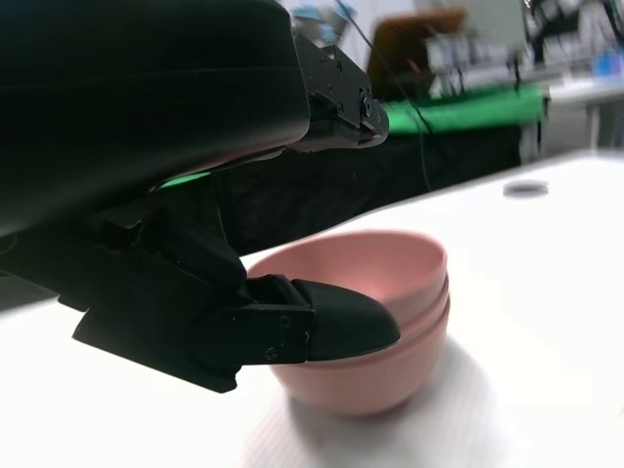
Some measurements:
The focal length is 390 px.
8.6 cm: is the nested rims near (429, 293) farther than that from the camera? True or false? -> true
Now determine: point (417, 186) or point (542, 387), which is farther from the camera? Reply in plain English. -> Farther: point (417, 186)
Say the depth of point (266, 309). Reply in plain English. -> Around 10.5 cm.
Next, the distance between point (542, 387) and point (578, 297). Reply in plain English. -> About 10.9 cm apart.
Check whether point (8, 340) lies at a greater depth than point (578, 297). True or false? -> true
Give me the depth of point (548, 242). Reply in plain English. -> Point (548, 242) sits about 38.9 cm away.
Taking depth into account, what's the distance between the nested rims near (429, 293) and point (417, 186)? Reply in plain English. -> Just about 74.2 cm.
